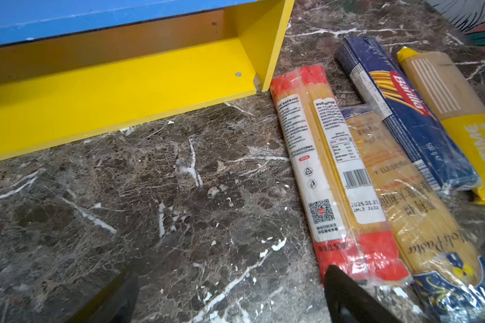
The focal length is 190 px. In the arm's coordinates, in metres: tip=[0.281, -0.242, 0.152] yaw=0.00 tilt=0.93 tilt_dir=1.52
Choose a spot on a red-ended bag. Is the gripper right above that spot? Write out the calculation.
Red-ended bag: pixel (338, 178)
Spot straight below the gripper: (220, 271)
Offset right in the picture ≈ 0.140 m
Offset up in the picture ≈ 0.092 m
Picture right, in the arm's axes = (cos(yaw), sin(yaw)) = (cos(0.00), sin(0.00)) = (1.000, 0.000)
Picture up, in the arm's axes = (-sin(yaw), cos(yaw)) = (0.000, 1.000)
Move = offset right · picture right + offset up · picture up = 0.140 · (1.000, 0.000) + 0.092 · (0.000, 1.000) = (0.140, 0.092) m
New position = tip + move = (0.281, -0.242) + (0.140, 0.092) = (0.421, -0.150) m
Distance to move = √(0.140² + 0.092²) = 0.168 m
Lined up (within 0.02 m)? 0.168 ≥ 0.02, so no
